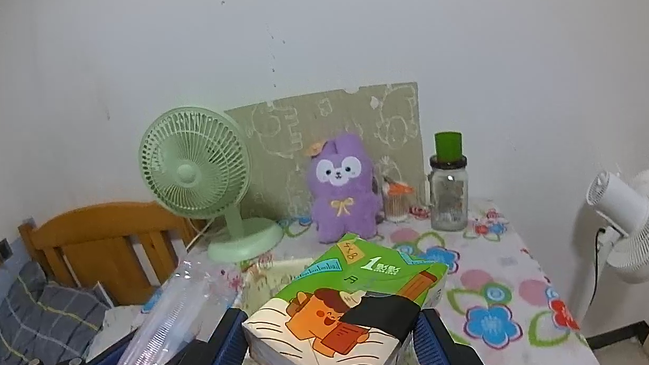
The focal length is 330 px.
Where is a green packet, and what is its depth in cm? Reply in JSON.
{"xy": [332, 335], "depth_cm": 10.3}
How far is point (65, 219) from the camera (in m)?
0.850
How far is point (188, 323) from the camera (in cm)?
12.7
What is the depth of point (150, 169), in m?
0.532
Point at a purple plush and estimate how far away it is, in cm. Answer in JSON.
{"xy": [346, 205], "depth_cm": 62.8}
